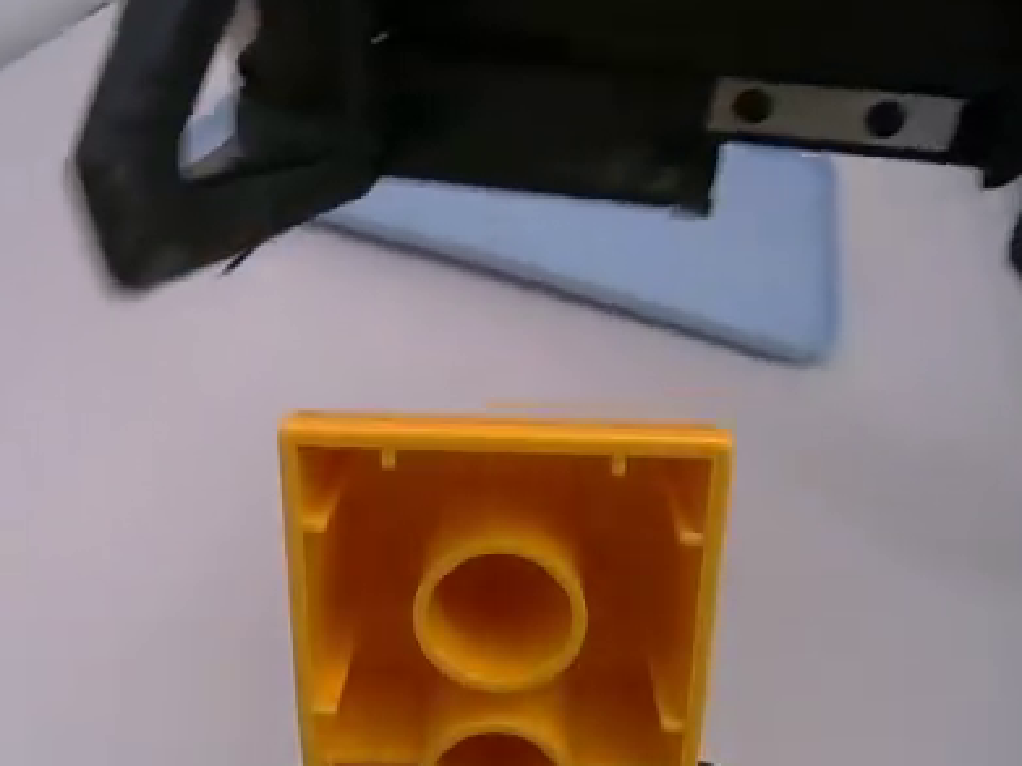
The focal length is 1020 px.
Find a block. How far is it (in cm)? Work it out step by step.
Pixel: (503, 722)
Edges: (300, 742), (695, 753)
Span in pixels = sqrt((695 - 300)^2 + (753 - 742)^2) = 395 px
Actual span: about 3.1 cm
Depth = focal length * actual span / span in pixels = 1020 * 3.1 / 395 = 8.0 cm
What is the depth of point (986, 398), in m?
0.540
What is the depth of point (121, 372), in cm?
43.8
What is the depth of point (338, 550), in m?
0.082
